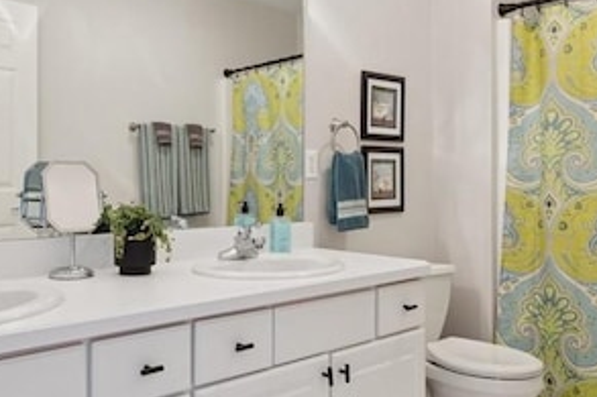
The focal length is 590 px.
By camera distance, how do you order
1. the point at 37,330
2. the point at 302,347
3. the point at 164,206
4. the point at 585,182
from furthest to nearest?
the point at 585,182 > the point at 164,206 > the point at 302,347 > the point at 37,330

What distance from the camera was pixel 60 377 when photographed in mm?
1120

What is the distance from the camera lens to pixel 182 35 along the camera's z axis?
1.96 m

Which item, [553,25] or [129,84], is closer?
[129,84]

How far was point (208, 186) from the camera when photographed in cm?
205

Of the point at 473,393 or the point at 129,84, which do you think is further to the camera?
the point at 473,393

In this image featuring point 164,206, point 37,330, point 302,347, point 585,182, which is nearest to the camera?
point 37,330

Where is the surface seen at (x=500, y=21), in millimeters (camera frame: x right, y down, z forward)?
(920, -824, 2787)

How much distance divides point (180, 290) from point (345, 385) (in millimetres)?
588

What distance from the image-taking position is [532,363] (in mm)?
2317

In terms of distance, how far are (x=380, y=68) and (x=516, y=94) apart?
64 cm

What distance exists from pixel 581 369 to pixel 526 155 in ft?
3.09

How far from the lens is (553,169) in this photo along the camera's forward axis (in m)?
2.68

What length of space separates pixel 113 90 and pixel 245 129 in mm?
540

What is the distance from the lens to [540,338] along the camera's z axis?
2.74 metres

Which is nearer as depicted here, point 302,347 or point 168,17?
point 302,347

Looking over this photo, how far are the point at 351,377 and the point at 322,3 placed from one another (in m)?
1.48

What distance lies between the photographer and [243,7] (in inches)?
84.4

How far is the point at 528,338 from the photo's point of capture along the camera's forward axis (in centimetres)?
274

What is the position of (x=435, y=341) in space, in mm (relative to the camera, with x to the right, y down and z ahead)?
(579, 615, 2636)

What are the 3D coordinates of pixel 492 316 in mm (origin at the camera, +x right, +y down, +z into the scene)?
(876, 539, 2818)

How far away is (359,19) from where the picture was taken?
101 inches

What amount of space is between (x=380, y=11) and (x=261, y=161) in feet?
3.26
